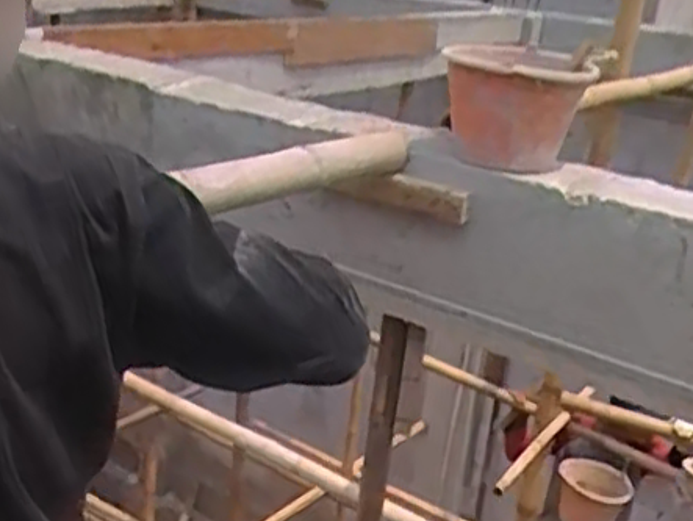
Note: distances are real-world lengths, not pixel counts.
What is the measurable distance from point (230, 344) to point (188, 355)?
0.04 meters

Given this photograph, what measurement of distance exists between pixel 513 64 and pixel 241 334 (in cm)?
92.4

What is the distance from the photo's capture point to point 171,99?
2.04m

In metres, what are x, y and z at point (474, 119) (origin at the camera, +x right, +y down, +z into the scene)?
(0.217, -0.238, 1.584)

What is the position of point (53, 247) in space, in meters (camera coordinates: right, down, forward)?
(-0.196, -0.008, 0.612)

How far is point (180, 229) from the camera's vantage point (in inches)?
26.85

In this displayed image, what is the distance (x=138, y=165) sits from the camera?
68.1cm

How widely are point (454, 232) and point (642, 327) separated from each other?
368 mm

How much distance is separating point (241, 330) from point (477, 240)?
1.01 meters

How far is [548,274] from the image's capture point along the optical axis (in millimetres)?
1664

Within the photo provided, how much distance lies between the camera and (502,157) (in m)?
1.63

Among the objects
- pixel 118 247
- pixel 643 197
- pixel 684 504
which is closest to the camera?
pixel 118 247

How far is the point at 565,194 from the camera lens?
1.56 m

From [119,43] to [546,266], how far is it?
1634mm

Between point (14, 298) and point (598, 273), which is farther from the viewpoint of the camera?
point (598, 273)

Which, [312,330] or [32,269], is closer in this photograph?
[32,269]

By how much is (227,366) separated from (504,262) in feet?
3.32

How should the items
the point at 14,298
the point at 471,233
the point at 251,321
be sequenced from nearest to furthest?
the point at 14,298 → the point at 251,321 → the point at 471,233

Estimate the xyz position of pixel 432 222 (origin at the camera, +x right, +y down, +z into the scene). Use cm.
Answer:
(15.9, -6.9, 171.8)

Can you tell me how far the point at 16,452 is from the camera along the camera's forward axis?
66.8cm

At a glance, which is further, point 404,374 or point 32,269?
point 404,374

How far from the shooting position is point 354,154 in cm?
155.9

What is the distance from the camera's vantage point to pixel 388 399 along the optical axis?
6.255 ft
